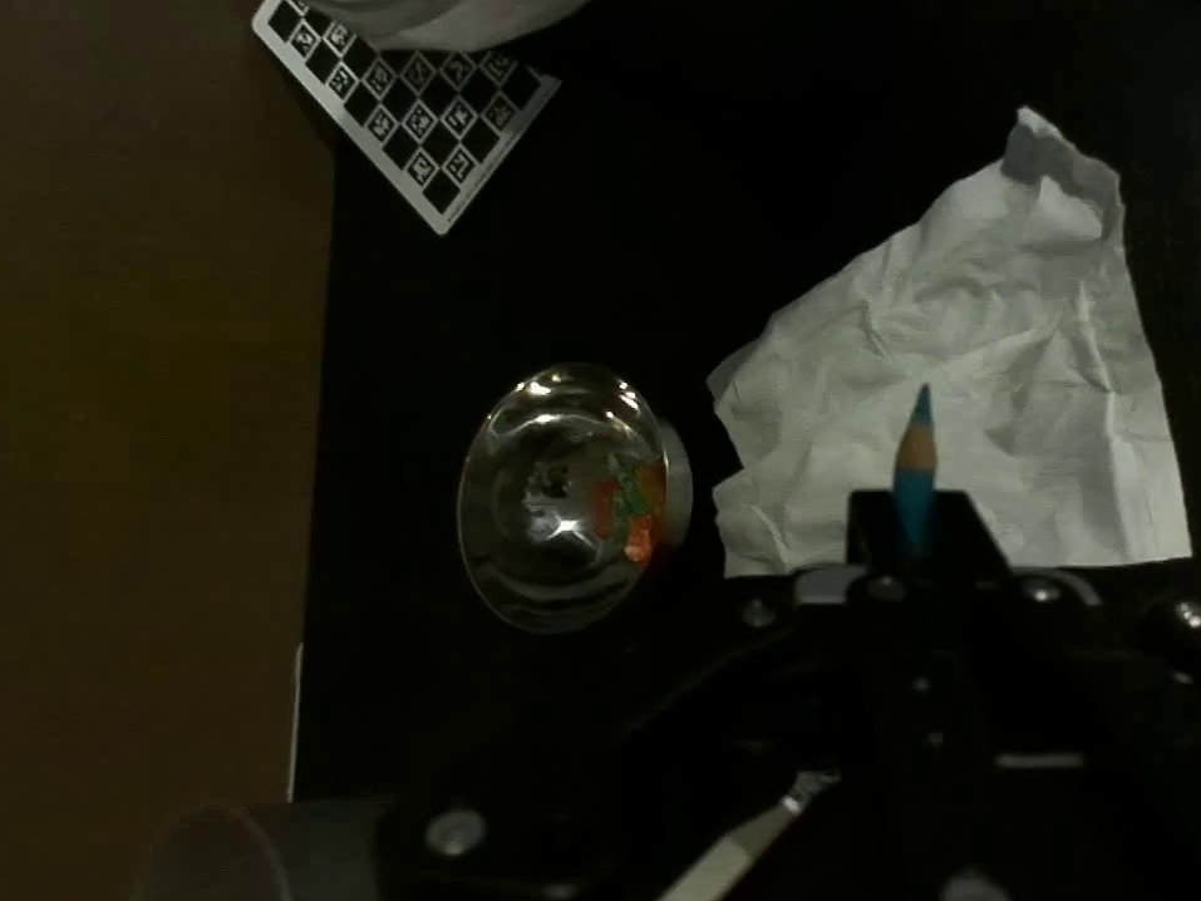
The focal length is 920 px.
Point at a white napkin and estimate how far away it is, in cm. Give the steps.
Pixel: (985, 309)
Edges: (710, 378), (1140, 328)
Span in the image = √((1140 - 710)² + (378 - 328)²) = 433 px
True span ≈ 19.0 cm
Depth = focal length · true span / span in the image = 920 · 19.0 / 433 = 40.4 cm
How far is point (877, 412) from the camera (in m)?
0.380
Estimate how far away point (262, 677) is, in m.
0.552
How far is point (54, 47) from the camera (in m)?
0.475
